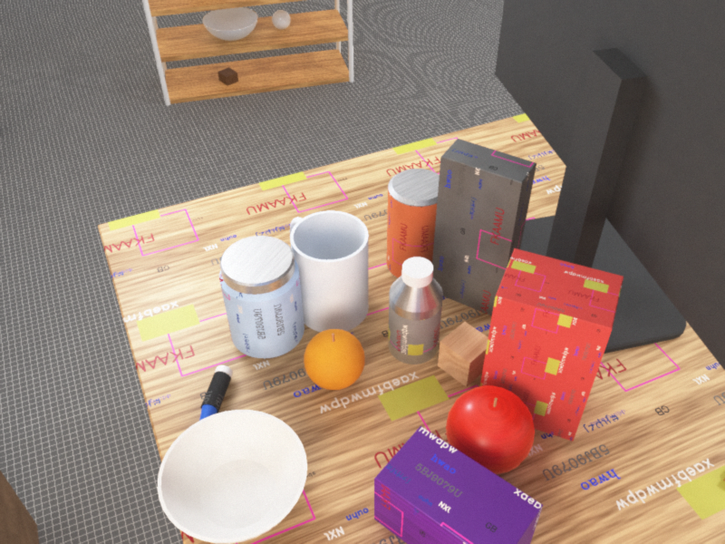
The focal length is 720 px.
depth of the mug at (333, 280) (centimeters): 73.3
the bowl at (232, 476) observed depth (centimeters): 65.9
Distance (the jar at (262, 296), the cube at (463, 354)) (centimeters): 20.7
the jar at (262, 296) camera range (centimeters): 69.8
depth at the cube at (463, 354) (centimeters): 71.6
proximity winner the spot at (476, 319) vs the spot at (548, 426): spot at (548, 426)
